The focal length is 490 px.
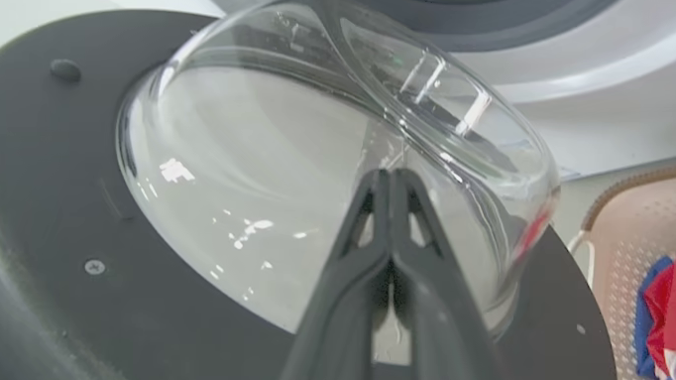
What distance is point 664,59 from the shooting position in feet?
1.324

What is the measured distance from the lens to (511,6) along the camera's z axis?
464mm

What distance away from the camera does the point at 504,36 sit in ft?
1.525

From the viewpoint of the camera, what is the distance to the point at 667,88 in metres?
0.443

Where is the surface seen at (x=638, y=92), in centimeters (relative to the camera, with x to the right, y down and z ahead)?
(30.0, -9.7, 46.0)

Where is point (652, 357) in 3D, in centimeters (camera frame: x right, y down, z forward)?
(31.6, 17.0, 47.3)

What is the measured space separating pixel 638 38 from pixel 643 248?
285 millimetres

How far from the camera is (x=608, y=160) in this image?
2.001 feet

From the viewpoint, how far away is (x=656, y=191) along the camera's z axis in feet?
1.638

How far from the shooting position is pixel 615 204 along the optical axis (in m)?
0.537

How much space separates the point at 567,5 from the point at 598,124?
19.1cm

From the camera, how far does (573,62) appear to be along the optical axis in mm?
461

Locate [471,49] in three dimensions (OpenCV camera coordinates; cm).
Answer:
(13.6, -14.5, 48.6)

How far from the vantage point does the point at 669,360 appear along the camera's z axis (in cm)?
43.5
